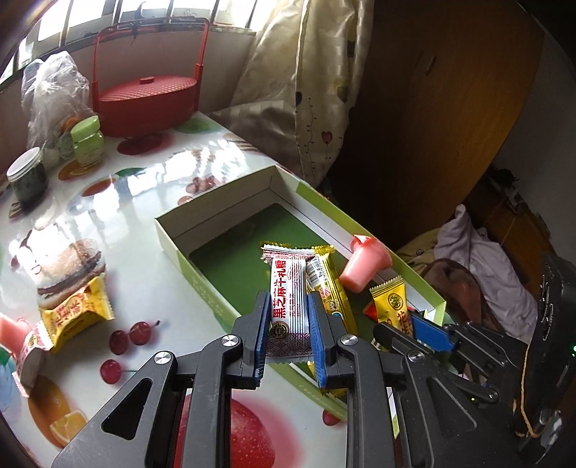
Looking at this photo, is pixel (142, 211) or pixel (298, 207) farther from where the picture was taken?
pixel (298, 207)
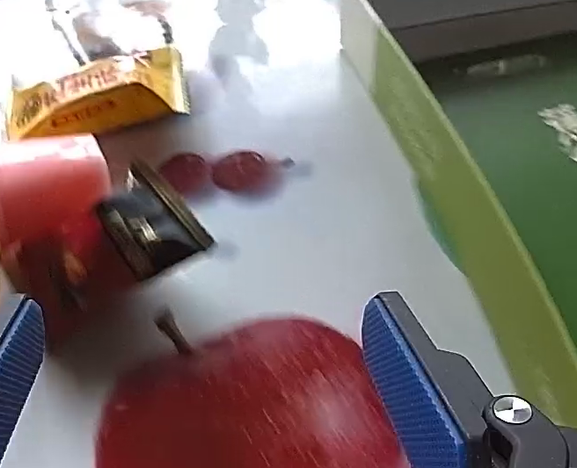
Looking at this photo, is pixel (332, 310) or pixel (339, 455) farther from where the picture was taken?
pixel (332, 310)
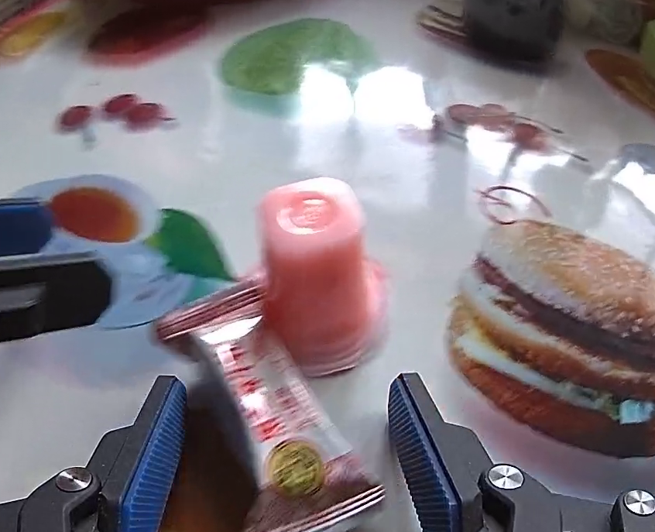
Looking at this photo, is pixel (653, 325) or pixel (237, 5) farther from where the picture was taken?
pixel (237, 5)
